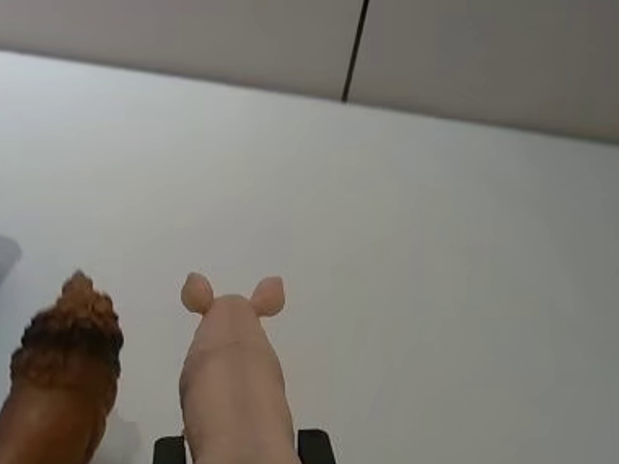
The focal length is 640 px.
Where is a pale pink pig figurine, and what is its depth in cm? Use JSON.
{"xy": [235, 422], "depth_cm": 15.9}
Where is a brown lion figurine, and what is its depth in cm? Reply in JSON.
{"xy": [39, 446], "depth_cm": 18.1}
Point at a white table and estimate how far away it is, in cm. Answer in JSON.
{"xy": [520, 310], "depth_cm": 33.4}
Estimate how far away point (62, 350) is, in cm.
19.3
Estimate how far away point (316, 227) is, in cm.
37.7
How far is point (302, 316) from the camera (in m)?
0.313
